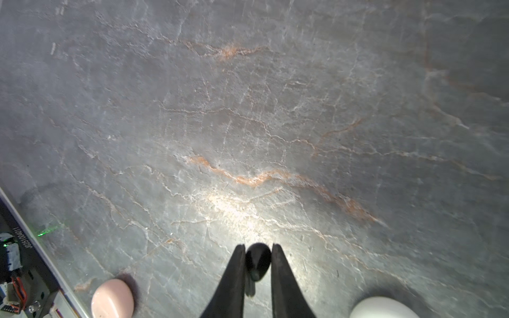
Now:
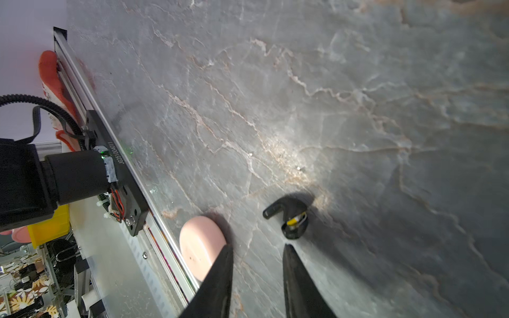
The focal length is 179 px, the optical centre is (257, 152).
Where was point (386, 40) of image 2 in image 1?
[195, 176]
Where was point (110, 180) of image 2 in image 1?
[11, 268]
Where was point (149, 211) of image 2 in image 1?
[59, 291]
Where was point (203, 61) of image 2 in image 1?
[115, 171]
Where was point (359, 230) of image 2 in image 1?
[199, 262]
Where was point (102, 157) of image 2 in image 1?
[5, 245]
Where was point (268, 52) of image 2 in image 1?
[153, 173]
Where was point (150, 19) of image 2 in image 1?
[75, 137]
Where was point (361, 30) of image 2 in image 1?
[188, 171]
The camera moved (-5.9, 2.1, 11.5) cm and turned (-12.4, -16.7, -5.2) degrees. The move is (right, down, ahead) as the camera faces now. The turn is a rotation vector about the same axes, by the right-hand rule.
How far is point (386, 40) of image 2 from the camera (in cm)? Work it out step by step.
Same point in image 1: (195, 176)
Lens distortion: small, but non-square pixels can throw off triangulation
Depth ≈ 7.1 cm
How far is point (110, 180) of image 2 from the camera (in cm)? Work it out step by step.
Same point in image 1: (11, 268)
Lens distortion: small, but non-square pixels can throw off triangulation
Depth ≈ 24.5 cm
